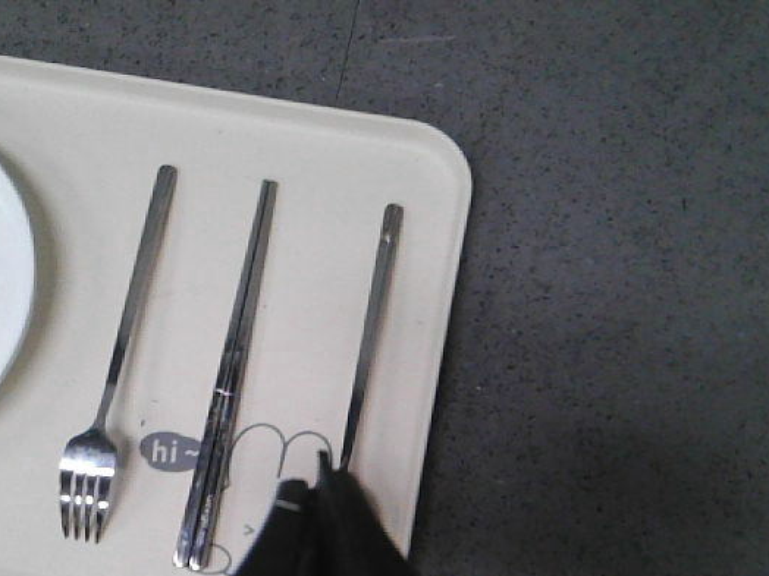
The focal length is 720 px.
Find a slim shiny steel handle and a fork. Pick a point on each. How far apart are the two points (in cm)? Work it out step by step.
Slim shiny steel handle: at (154, 227), depth ≈ 35.8 cm
Fork: at (88, 465), depth ≈ 32.1 cm
Gap across the image ≈ 11.3 cm
Depth gap = 35.8 - 32.1 = 3.7 cm
Straight-line distance = sqrt(gap across the image^2 + depth gap^2) = sqrt(11.3^2 + 3.7^2) = 11.9 cm
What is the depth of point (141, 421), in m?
0.340
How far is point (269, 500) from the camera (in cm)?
32.8
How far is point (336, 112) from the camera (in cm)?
35.7
